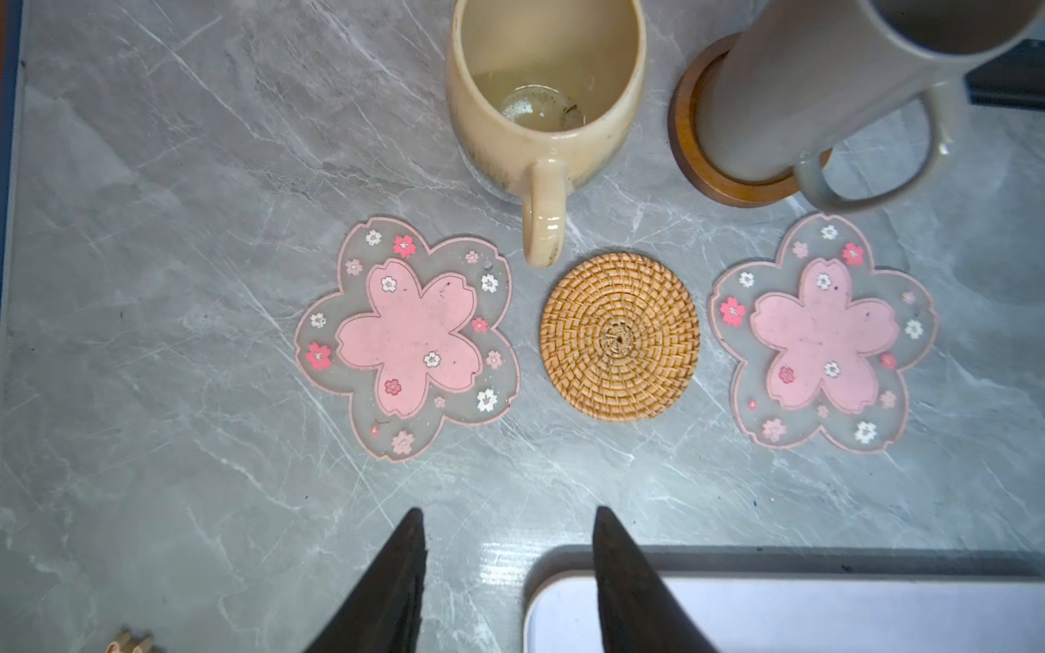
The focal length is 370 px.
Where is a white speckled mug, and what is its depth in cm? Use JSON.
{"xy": [546, 62], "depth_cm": 22.0}
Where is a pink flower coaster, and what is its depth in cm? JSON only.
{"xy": [825, 325], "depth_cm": 25.2}
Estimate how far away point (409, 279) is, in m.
0.25
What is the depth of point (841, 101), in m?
0.16
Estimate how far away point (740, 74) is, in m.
0.20
